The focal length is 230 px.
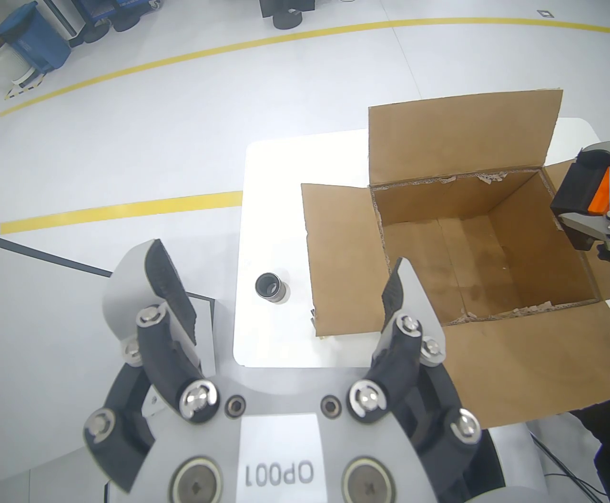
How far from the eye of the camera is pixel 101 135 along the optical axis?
1645mm

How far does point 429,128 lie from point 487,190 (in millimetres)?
195

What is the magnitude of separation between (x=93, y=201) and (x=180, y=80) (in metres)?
1.170

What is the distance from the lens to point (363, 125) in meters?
1.402

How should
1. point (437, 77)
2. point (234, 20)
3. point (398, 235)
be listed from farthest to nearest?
point (234, 20) → point (437, 77) → point (398, 235)

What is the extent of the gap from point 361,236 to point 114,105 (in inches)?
93.53

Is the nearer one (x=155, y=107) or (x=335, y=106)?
(x=335, y=106)

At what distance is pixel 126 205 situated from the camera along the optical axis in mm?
1388

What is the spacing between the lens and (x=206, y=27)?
1.998 metres

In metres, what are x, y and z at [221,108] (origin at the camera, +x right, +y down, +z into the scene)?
(-0.485, -0.991, 1.594)

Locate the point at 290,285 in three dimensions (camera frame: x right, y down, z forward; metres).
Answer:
(0.003, 0.083, 0.510)

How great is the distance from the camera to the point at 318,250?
12.67 inches

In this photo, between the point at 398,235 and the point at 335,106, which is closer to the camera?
the point at 398,235

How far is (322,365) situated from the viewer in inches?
17.78

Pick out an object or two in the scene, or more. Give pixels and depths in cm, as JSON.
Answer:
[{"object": "white table", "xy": [271, 199], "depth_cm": 58.8}]

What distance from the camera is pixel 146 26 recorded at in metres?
2.187

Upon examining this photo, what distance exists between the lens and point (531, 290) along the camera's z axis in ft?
1.346

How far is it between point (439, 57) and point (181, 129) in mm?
1913
